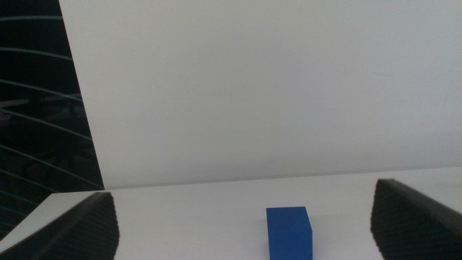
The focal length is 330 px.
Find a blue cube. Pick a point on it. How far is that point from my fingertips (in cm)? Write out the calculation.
Where the fingertips would meet: at (241, 215), depth ≈ 11.9 cm
Blue cube: at (289, 231), depth ≈ 36.3 cm
Ahead = object depth − fingertip depth = 36.3 − 11.9 = 24.4 cm
Right of the fingertips ≈ 6.1 cm
Down from the fingertips ≈ 8.1 cm
Total distance = √(ahead² + right² + down²) = √(24.4² + 6.1² + 8.1²) = 26.4 cm
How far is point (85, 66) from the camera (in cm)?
56.6
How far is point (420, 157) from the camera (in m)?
0.620
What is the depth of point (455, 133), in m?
0.604
